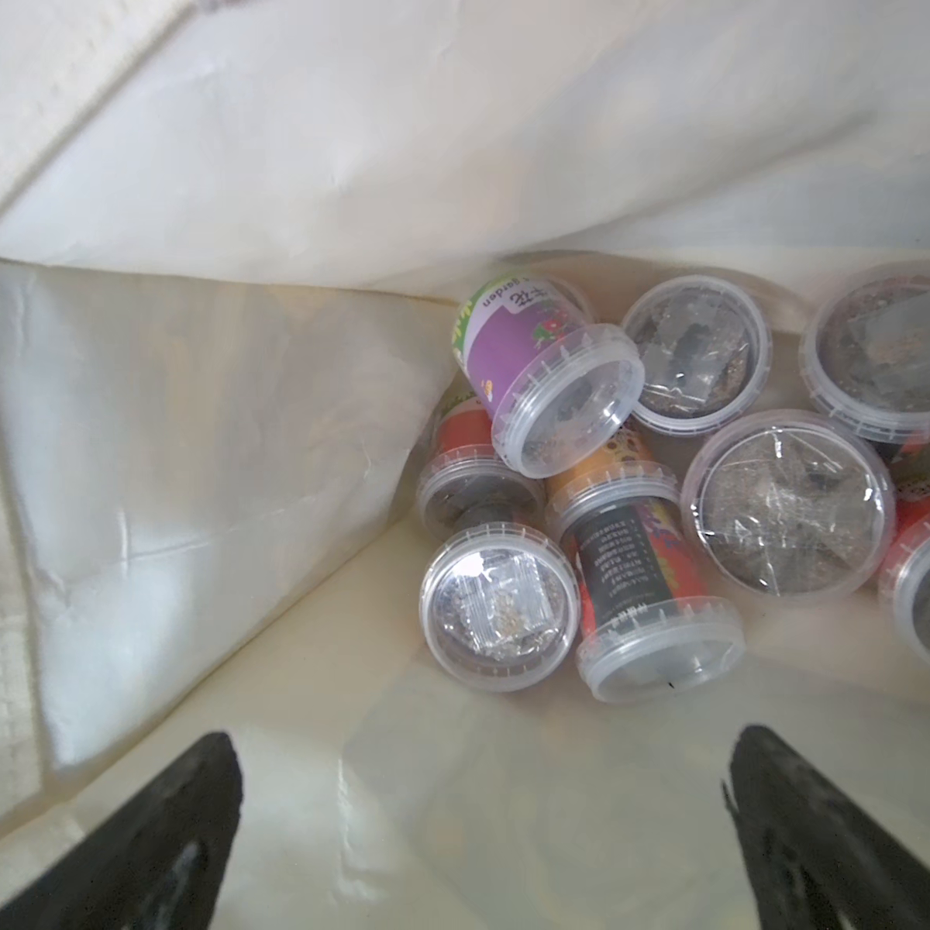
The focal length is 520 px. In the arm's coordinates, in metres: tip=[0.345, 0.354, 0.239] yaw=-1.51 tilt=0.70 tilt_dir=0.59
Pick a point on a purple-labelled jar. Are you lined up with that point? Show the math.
Purple-labelled jar: pixel (539, 378)
Spot straight below the gripper: (604, 639)
Error right in the picture ≈ -0.016 m
Error up in the picture ≈ 0.092 m
Picture right, in the arm's axes = (cos(yaw), sin(yaw)) = (cos(-1.51), sin(-1.51)) = (0.061, -0.998)
Picture up, in the arm's axes = (-sin(yaw), cos(yaw)) = (0.998, 0.061)
Move = error right × picture right + error up × picture up = -0.016 × (0.061, -0.998) + 0.092 × (0.998, 0.061) = (0.091, 0.022) m
Target = tip + move = (0.345, 0.354) + (0.091, 0.022) = (0.436, 0.376) m
Length of the move = √(0.091² + 0.022²) = 0.094 m
Lined up (within 0.02 m)? 0.094 ≥ 0.02, so no
